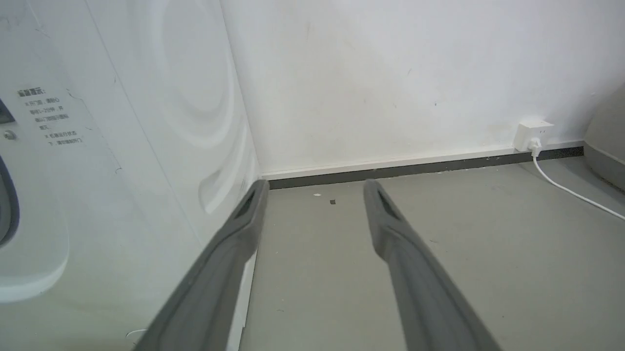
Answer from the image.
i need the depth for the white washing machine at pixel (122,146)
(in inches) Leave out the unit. 8.2
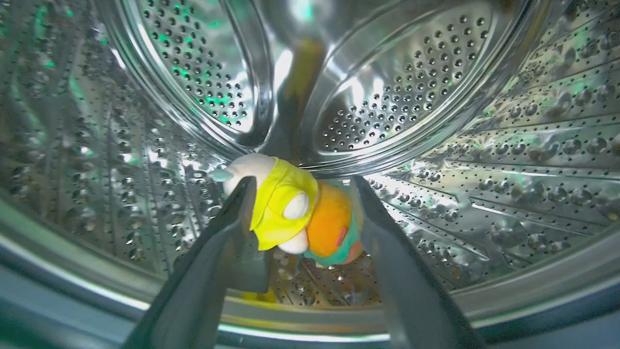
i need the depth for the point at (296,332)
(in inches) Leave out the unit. 5.5
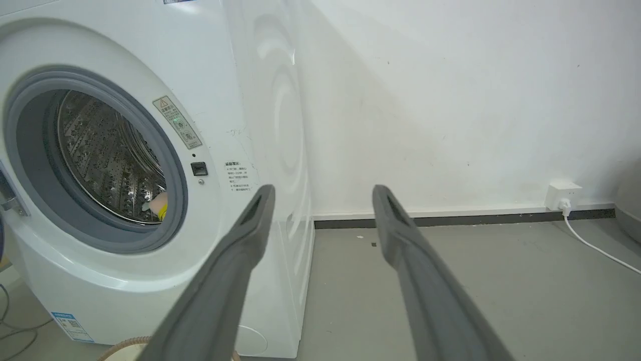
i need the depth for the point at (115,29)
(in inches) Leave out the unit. 11.6
